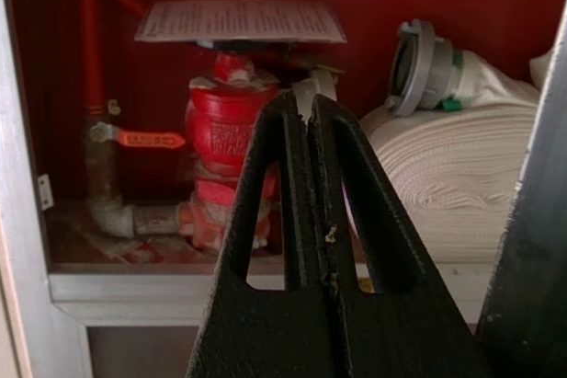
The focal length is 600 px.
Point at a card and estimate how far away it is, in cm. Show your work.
Location: (242, 21)
Endpoints: (143, 20), (337, 21)
Size in the image = sqrt((337 - 143)^2 + (21 - 20)^2) = 194 px
Real size ≈ 19.4 cm
Depth = focal length * real size / size in the image = 600 * 19.4 / 194 = 60.0 cm
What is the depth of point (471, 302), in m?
0.656
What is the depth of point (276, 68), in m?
0.668
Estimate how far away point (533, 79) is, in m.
0.678
